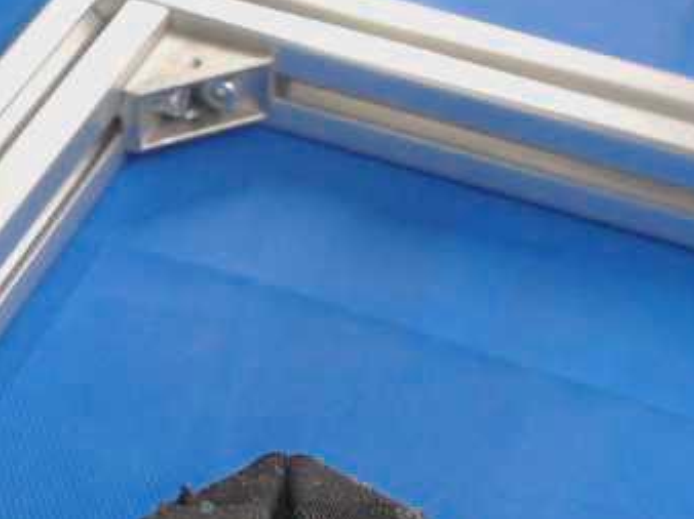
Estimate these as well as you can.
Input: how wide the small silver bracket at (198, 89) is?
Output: In reality, the small silver bracket at (198, 89) is 4.0cm wide.
